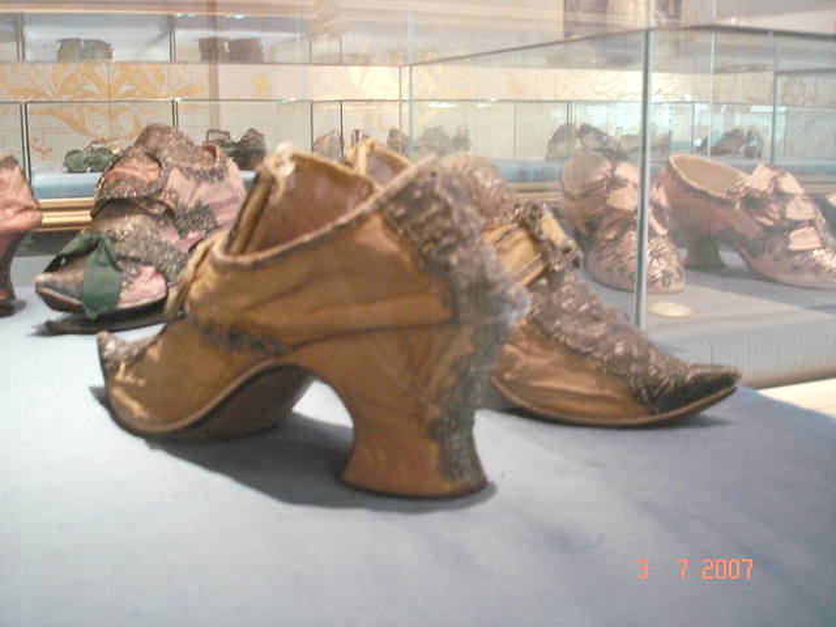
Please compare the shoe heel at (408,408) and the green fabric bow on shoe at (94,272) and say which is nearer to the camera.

the shoe heel

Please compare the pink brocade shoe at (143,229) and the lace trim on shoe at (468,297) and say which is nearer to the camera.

the lace trim on shoe

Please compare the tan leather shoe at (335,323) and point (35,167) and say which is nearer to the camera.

the tan leather shoe at (335,323)

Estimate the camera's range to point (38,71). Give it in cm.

126 cm

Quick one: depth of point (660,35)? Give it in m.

0.88 m

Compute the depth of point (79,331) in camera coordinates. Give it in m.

1.06 m

